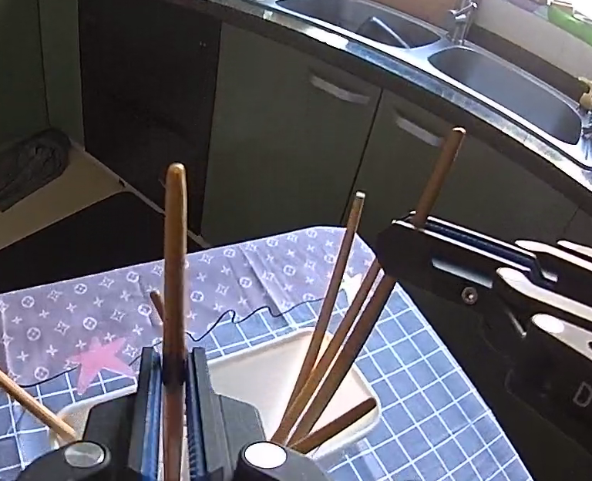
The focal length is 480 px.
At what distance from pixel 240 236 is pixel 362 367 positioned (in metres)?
0.888

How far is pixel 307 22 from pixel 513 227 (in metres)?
0.558

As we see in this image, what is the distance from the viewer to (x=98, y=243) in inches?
54.54

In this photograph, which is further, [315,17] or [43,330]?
[315,17]

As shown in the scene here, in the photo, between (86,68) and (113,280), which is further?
(86,68)

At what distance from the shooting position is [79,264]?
51.32 inches

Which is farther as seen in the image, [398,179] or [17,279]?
[17,279]

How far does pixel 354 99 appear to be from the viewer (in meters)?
0.849

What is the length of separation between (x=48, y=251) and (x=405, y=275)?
1.407 metres

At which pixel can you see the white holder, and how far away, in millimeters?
[278, 371], 231 millimeters

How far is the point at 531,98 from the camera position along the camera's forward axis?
99.8cm

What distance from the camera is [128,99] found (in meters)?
1.303

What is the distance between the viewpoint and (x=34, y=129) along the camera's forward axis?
64.90 inches

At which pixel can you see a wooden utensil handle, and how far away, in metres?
(174,283), 0.115 metres

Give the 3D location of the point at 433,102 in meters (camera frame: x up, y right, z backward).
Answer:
(0.228, 0.242, -0.759)

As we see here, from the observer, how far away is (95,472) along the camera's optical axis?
0.068 meters

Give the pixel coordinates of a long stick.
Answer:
(432,183)

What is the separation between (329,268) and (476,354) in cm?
58.2

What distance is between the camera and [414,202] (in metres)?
0.883

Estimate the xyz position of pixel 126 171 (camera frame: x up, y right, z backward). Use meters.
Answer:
(0.234, -0.560, -1.500)
